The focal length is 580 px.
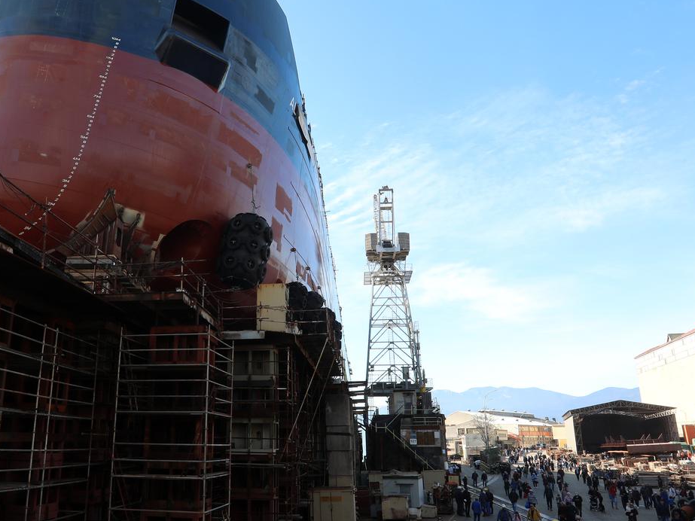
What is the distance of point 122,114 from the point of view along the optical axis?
604 inches

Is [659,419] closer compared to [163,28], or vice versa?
[163,28]

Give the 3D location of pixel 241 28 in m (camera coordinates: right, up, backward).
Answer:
(-3.69, 7.90, -19.47)

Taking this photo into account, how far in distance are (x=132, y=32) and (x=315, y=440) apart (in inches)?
774

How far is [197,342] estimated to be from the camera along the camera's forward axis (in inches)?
546

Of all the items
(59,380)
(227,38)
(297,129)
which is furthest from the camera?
(297,129)

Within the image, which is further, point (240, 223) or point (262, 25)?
point (262, 25)

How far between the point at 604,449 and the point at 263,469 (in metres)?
64.1

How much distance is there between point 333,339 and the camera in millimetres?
23034

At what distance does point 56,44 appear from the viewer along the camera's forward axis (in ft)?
50.1

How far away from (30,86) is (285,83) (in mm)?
10490

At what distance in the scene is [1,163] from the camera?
46.7 feet

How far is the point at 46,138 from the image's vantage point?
14463 mm

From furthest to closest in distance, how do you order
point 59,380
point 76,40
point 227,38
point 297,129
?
point 297,129
point 227,38
point 76,40
point 59,380

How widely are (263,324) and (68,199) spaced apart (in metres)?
6.43

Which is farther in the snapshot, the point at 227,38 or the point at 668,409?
the point at 668,409

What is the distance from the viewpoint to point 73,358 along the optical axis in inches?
516

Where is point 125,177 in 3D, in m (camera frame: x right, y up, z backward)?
(-6.05, 2.26, -15.04)

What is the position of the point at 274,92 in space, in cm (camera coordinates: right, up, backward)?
(-284, 628, -2161)

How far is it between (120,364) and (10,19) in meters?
10.7

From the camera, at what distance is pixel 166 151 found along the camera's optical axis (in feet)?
52.5

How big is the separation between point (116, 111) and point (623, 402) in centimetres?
7186

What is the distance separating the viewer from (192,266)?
16.8 metres
